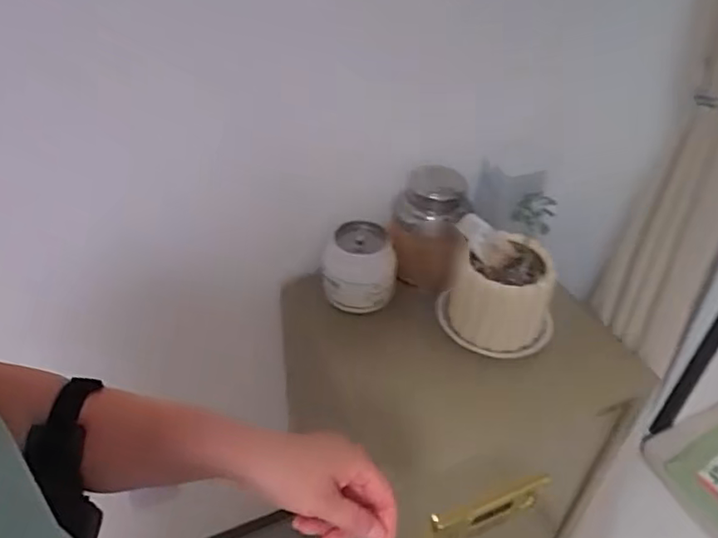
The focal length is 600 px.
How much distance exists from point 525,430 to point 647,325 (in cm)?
27.5

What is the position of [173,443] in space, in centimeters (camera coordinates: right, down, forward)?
(-13.8, 13.0, 44.1)

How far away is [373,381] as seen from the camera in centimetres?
90.2

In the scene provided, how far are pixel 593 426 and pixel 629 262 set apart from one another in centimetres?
25.3

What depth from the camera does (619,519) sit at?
49.05 inches

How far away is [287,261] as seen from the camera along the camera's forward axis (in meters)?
0.903

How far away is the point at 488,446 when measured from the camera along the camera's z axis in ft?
2.800

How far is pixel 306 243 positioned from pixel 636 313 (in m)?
0.535

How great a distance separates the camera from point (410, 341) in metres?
0.906

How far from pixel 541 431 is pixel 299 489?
52.6cm

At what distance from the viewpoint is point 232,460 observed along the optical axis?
1.436 ft

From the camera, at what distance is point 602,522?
1.264 metres

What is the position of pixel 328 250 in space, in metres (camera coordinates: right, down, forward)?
(-0.045, -0.028, 0.892)

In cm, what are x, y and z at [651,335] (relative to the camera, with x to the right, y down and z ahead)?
(46.8, 10.7, 95.5)

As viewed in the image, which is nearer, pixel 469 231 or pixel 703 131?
pixel 703 131

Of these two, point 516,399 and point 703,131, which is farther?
point 516,399

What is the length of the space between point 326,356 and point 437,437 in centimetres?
20.5

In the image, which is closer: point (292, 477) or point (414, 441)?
point (292, 477)

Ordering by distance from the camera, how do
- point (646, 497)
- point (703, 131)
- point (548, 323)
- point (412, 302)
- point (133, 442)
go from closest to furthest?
point (133, 442), point (703, 131), point (548, 323), point (412, 302), point (646, 497)

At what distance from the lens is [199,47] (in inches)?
25.43

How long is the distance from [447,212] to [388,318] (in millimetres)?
189

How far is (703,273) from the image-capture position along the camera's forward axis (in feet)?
2.865

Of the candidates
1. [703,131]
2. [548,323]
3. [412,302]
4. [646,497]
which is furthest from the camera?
[646,497]
